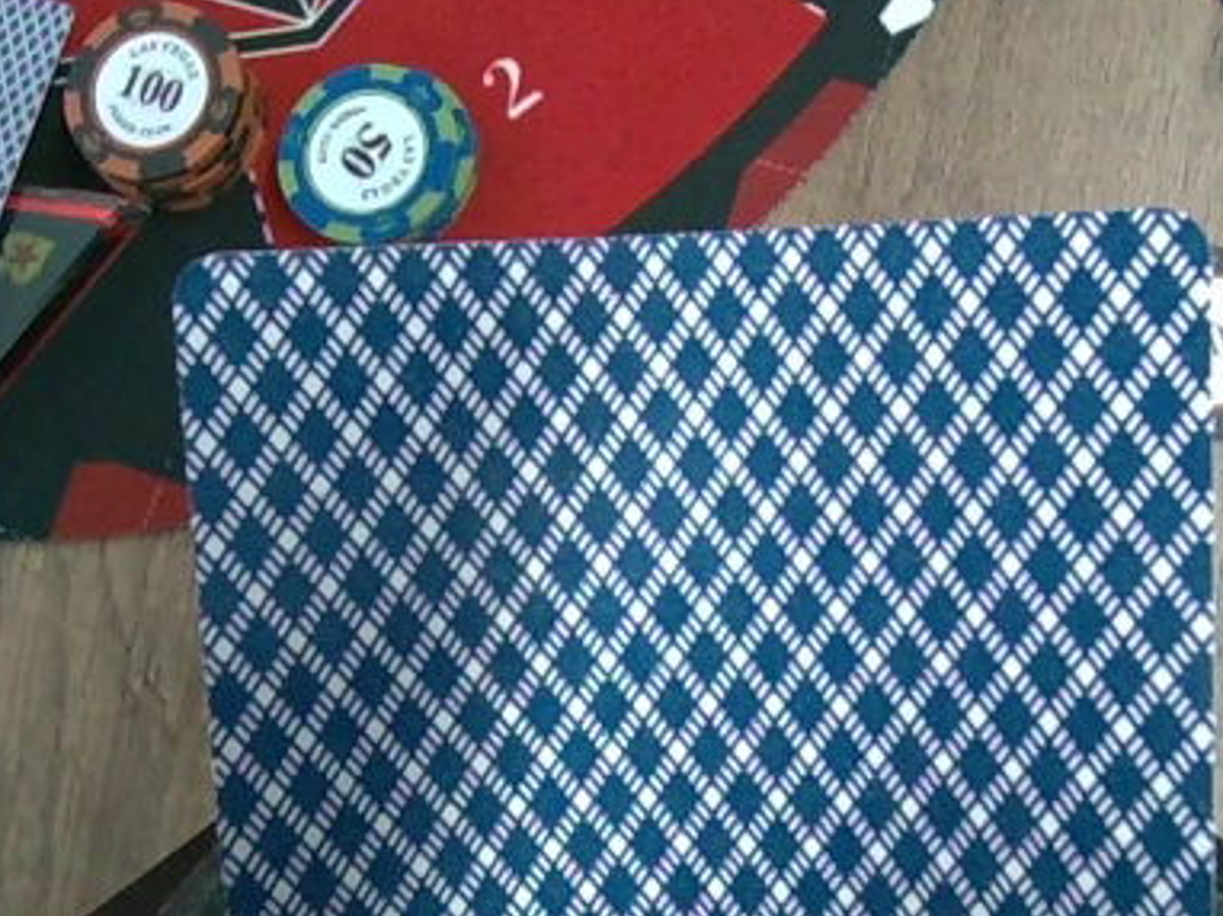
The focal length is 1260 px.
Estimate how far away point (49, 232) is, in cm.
28.0
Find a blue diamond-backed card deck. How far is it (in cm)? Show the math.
Position in the image: (709, 610)
Edges: (213, 728), (1211, 694)
Apparent size = sqrt((1211 - 213)^2 + (728 - 694)^2) = 999 px
Physical size: about 5.9 cm
Depth = focal length * physical size / apparent size = 1260 * 5.9 / 999 = 7.4 cm
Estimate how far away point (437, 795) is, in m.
0.075
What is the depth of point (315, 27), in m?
0.287
